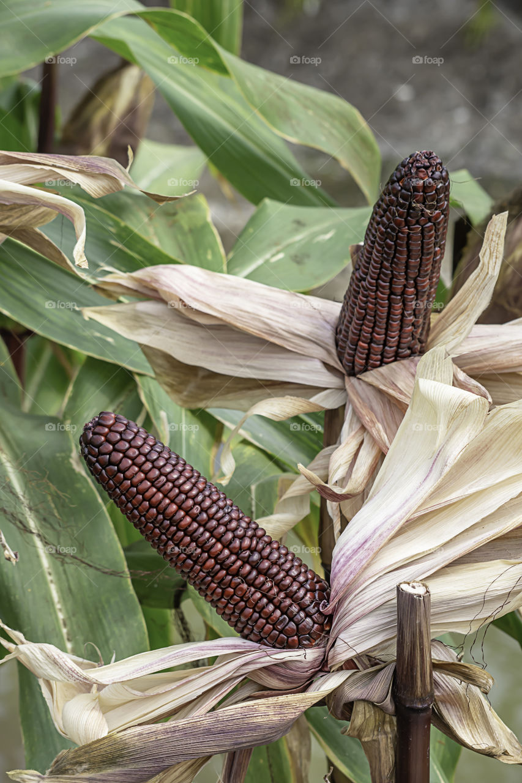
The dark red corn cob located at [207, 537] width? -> 45 mm.
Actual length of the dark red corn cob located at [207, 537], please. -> 163 mm.
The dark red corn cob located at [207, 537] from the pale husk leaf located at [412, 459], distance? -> 115 mm.
